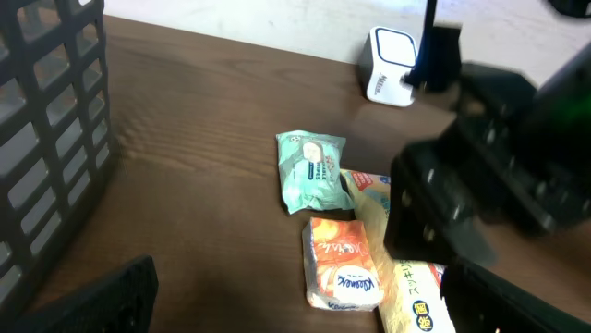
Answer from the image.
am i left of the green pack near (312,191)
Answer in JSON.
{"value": true}
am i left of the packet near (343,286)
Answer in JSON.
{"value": true}
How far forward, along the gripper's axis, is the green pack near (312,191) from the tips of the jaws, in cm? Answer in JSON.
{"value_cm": 18.2}
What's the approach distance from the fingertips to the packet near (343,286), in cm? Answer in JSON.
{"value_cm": 9.2}
